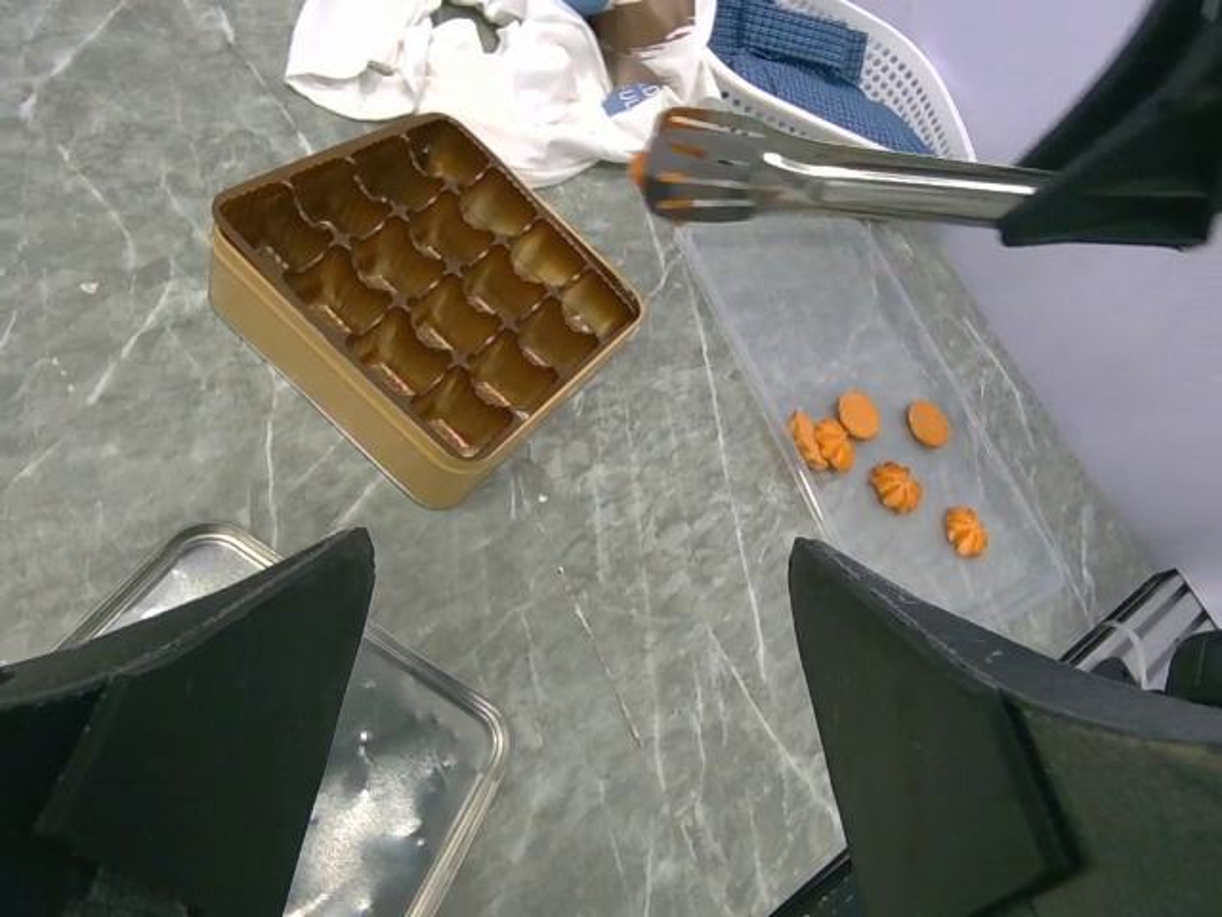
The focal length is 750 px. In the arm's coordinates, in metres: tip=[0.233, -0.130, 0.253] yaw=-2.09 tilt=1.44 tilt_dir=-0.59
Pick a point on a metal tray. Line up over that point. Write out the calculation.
Metal tray: pixel (417, 759)
Spot straight below the gripper: (354, 749)
Error right in the picture ≈ 0.029 m
Error up in the picture ≈ -0.002 m
Picture right, in the arm's axes = (cos(yaw), sin(yaw)) = (cos(-2.09), sin(-2.09)) = (-0.496, -0.868)
Picture up, in the arm's axes = (-sin(yaw), cos(yaw)) = (0.868, -0.496)
Move = error right * picture right + error up * picture up = 0.029 * (-0.496, -0.868) + (-0.002) * (0.868, -0.496) = (-0.016, -0.024) m
Target = tip + move = (0.233, -0.130) + (-0.016, -0.024) = (0.217, -0.154) m
Distance to move = sqrt((-0.016)^2 + (-0.024)^2) = 0.029 m
Lined up before the move (within 0.02 m)? 0.029 >= 0.02, so no
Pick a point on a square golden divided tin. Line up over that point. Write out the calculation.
Square golden divided tin: pixel (388, 266)
Spot straight below the gripper: (354, 749)
Error right in the picture ≈ -0.034 m (measured in the arm's xy plane; from this camera angle, the point appears right of the landing spot)
Error up in the picture ≈ 0.249 m
Picture right, in the arm's axes = (cos(yaw), sin(yaw)) = (cos(-2.09), sin(-2.09)) = (-0.496, -0.868)
Picture up, in the arm's axes = (-sin(yaw), cos(yaw)) = (0.868, -0.496)
Move = error right * picture right + error up * picture up = -0.034 * (-0.496, -0.868) + 0.249 * (0.868, -0.496) = (0.233, -0.094) m
Target = tip + move = (0.233, -0.130) + (0.233, -0.094) = (0.466, -0.224) m
Distance to move = sqrt(0.233^2 + (-0.094)^2) = 0.251 m
Lined up before the move (within 0.02 m)? 0.251 >= 0.02, so no
